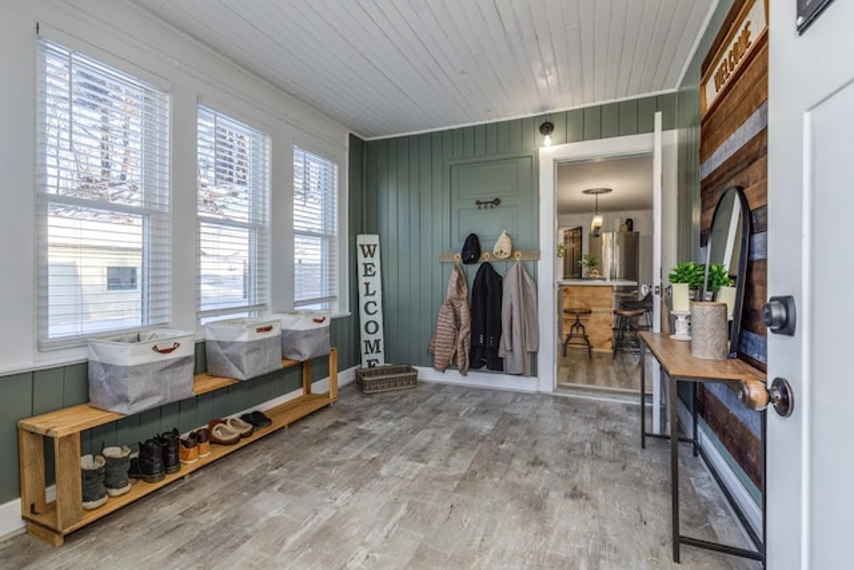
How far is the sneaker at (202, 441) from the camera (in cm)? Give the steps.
Opposite edges: (201, 427), (205, 457)
Physical size parallel to the image plane ~ 17.7 cm
Size in pixels = sqrt((205 - 201)**2 + (457 - 427)**2) = 30 px
Focal length ~ 420 px
Distance = focal length * physical size / size in pixels = 420 * 17.7 / 30 = 247.8 cm
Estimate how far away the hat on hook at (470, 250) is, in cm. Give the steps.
Opposite edges: (471, 232), (471, 264)
Physical size parallel to the image plane ~ 31.5 cm
Size in pixels = 264 - 232 = 32 px
Distance = focal length * physical size / size in pixels = 420 * 31.5 / 32 = 413.4 cm
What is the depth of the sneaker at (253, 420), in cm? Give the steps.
Opposite edges: (239, 417), (272, 424)
Physical size parallel to the image plane ~ 23.6 cm
Size in pixels = sqrt((272 - 239)**2 + (424 - 417)**2) = 34 px
Distance = focal length * physical size / size in pixels = 420 * 23.6 / 34 = 291.5 cm
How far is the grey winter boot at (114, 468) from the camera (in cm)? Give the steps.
Opposite edges: (115, 446), (119, 495)
Physical size parallel to the image plane ~ 24.4 cm
Size in pixels = sqrt((119 - 115)**2 + (495 - 446)**2) = 49 px
Distance = focal length * physical size / size in pixels = 420 * 24.4 / 49 = 209.1 cm
